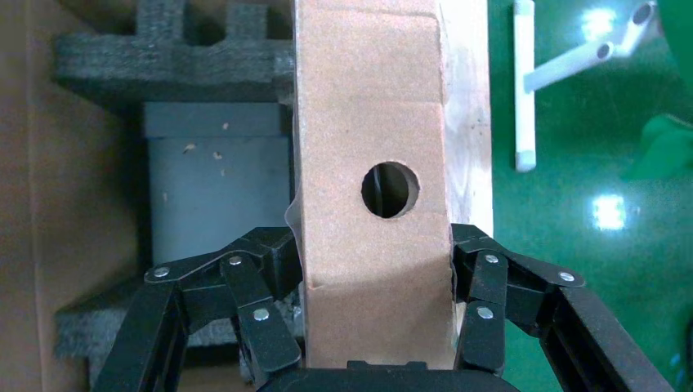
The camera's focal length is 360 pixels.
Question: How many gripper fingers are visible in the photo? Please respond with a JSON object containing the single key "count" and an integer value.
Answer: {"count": 2}

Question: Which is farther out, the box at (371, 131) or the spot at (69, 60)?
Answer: The spot at (69, 60) sits farther back.

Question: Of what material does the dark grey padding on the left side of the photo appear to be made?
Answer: The dark grey padding appears to be made of foam.

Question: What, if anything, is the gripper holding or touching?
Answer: The gripper is holding a brown cardboard object that has a round hole in it.

